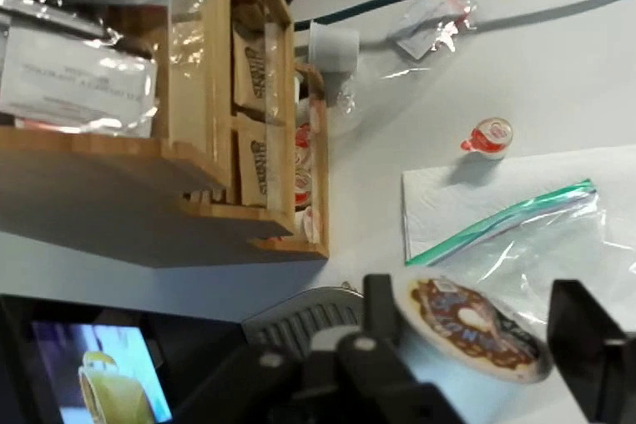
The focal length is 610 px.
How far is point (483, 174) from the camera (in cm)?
55.9
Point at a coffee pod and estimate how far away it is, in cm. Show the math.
Position in the image: (470, 350)
Endpoints: (394, 277), (517, 392)
Size in the image = √((517 − 394)² + (392 − 277)²) = 168 px
Actual size ≈ 4.4 cm
Distance = focal length × actual size / size in the image = 610 × 4.4 / 168 = 16.0 cm
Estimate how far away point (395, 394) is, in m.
0.101
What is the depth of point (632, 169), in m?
0.539
